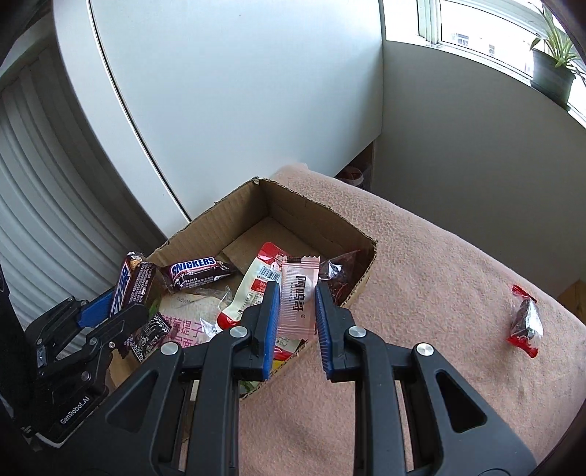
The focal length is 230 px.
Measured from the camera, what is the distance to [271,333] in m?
0.080

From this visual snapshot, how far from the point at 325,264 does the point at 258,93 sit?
0.246 meters

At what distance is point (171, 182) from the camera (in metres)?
0.236

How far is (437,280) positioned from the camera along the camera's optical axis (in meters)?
0.199

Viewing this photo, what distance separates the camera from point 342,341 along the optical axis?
74 mm

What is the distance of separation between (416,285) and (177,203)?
0.289m

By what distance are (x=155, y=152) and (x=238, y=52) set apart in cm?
15.9

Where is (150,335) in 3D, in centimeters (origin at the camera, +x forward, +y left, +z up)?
(15.5, 12.8, -9.2)

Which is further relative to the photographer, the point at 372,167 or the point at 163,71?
the point at 372,167

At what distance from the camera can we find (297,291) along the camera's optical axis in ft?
0.410

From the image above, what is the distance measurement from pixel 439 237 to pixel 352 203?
0.394ft

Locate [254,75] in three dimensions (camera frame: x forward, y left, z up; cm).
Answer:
(24.6, 5.2, 20.8)

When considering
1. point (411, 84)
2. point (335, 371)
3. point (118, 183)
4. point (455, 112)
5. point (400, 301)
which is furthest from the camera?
point (411, 84)

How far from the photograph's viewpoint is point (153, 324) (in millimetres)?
165

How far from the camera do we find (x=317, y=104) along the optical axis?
36.7 centimetres

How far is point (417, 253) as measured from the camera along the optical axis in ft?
0.737

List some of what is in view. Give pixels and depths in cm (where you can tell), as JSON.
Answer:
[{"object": "pink sachet", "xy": [298, 293], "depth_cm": 12.4}, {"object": "pink blanket-covered worktop", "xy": [421, 256], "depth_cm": 22.1}, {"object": "open cardboard box", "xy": [204, 223], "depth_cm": 23.2}, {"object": "red-wrapped sweet", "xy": [526, 318]}, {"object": "red-and-white packet", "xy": [256, 282], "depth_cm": 19.6}]

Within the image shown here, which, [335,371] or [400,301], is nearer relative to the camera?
[335,371]
